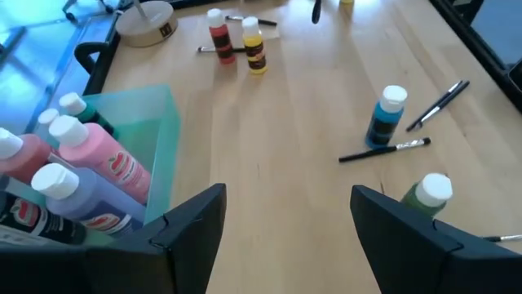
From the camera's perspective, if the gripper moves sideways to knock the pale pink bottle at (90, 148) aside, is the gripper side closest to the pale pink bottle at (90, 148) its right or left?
left
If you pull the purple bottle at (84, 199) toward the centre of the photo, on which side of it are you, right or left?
right
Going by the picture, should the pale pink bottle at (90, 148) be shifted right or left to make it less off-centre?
right
